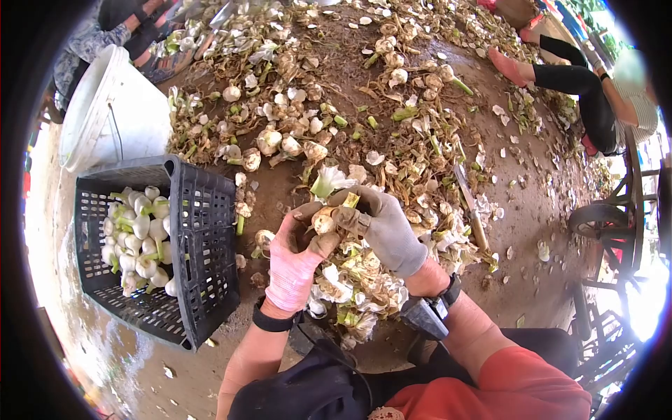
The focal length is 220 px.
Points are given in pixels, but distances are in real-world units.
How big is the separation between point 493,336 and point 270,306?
30.3 centimetres

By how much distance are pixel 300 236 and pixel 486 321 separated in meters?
0.30

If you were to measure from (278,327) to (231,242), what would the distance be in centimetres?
27.2

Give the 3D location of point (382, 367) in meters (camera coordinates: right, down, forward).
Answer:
(0.094, 0.448, 0.470)

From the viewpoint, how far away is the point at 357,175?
0.47 meters

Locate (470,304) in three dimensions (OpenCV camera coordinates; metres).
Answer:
(0.174, 0.140, 0.248)

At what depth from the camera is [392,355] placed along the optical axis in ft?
1.56

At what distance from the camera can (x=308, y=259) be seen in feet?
0.78

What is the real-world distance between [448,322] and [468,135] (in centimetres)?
51.3

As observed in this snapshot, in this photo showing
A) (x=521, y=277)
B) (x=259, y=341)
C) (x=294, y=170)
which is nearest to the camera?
(x=259, y=341)

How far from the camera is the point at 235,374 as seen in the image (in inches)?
7.86

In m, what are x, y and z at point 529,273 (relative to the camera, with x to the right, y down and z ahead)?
(0.672, 0.247, 0.555)

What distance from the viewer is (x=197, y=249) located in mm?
281

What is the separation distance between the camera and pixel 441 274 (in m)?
0.25

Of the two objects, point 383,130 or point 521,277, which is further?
point 521,277

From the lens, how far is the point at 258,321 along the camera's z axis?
0.747 feet

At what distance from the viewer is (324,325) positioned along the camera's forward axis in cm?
44.7

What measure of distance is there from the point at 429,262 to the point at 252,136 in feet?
1.48

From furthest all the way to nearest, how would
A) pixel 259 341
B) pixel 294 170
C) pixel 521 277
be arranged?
pixel 521 277
pixel 294 170
pixel 259 341

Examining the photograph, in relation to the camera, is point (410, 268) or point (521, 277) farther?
point (521, 277)

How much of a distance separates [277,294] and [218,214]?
0.24 meters

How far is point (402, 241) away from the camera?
23.8 centimetres
